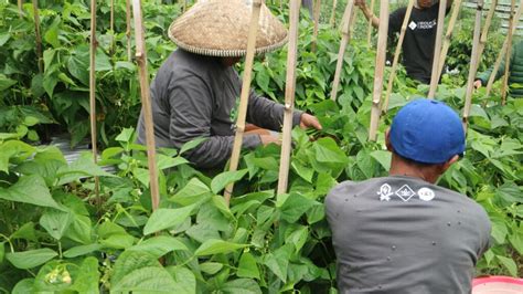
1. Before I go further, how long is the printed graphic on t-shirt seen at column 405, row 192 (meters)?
0.14
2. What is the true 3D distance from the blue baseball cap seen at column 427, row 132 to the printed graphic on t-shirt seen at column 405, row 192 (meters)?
0.15
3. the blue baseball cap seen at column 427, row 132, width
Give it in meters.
0.18
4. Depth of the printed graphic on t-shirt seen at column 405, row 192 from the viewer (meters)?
2.21
